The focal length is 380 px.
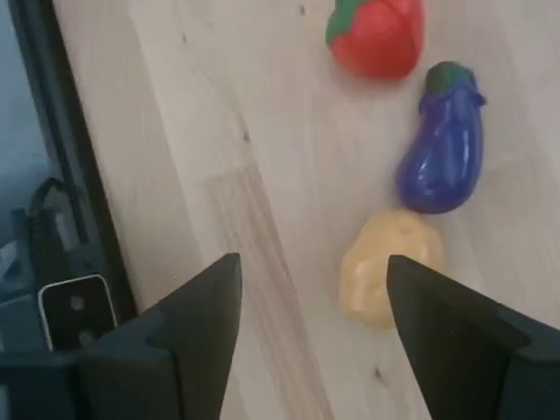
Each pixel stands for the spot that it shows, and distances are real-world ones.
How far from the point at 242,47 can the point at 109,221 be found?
12.6 centimetres

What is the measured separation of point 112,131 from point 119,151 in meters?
0.01

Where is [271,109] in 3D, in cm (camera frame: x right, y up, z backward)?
(-0.5, 5.5, -20.6)

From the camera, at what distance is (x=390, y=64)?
0.17 meters

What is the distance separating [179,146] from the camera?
8.52 inches

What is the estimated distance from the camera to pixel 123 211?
0.22 m

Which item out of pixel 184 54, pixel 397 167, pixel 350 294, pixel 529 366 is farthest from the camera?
pixel 184 54

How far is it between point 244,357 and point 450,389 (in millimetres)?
149

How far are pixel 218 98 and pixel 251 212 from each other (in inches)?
2.60

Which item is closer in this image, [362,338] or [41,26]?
[362,338]

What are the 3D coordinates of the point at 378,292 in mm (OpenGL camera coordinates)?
(42, -35, -162)

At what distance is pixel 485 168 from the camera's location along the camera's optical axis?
18.5 cm

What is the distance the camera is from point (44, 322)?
17.1cm

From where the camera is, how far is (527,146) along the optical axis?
18.1 centimetres

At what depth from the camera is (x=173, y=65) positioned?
8.52 inches

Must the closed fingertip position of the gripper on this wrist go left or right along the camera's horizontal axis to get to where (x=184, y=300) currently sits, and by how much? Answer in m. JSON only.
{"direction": "left", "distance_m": 0.030}

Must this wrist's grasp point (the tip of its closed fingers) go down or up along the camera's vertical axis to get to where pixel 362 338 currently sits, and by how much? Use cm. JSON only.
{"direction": "down", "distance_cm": 4.9}

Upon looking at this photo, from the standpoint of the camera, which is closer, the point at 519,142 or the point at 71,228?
the point at 519,142

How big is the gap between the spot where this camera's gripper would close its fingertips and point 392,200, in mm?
99

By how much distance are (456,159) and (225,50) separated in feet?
0.44

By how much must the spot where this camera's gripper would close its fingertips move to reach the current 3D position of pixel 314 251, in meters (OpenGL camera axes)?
(0.006, -0.004, -0.093)

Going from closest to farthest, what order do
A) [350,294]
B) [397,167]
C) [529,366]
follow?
[529,366] → [350,294] → [397,167]

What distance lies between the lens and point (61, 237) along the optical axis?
0.681ft

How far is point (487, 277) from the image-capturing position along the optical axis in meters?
0.18

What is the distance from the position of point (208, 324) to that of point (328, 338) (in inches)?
5.83

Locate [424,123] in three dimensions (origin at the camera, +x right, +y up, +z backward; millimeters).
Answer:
(66, 40, -171)
